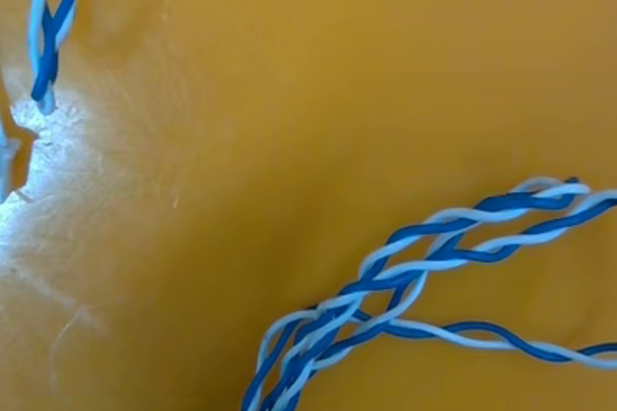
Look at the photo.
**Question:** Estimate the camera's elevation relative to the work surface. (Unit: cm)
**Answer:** 7.6

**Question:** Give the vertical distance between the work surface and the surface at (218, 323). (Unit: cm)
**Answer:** 0.0

